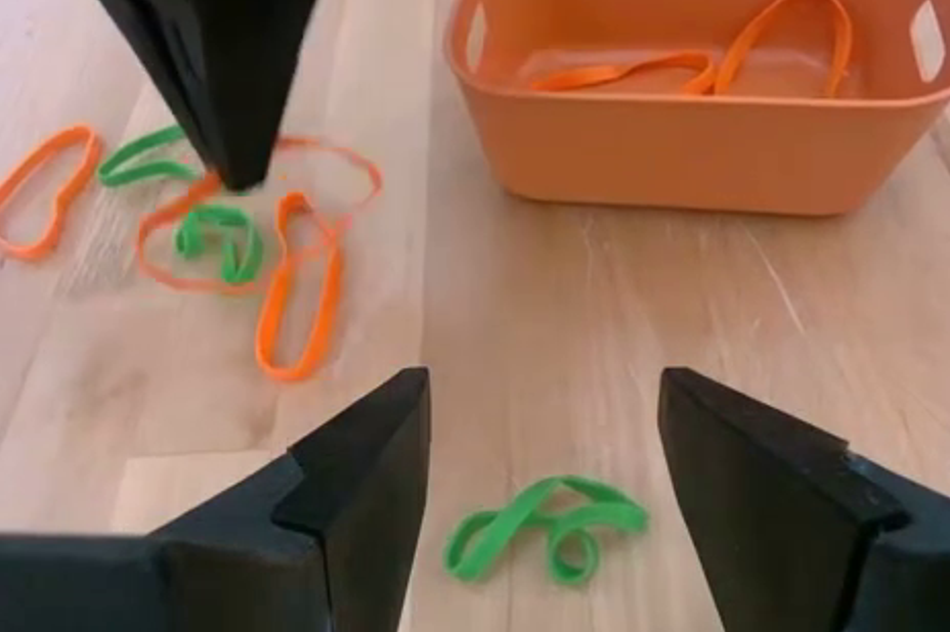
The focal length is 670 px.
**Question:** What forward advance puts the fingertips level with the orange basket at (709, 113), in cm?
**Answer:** 9.4cm

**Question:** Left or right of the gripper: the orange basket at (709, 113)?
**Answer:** right

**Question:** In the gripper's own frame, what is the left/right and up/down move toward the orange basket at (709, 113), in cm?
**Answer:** right 5.1cm and up 3.9cm

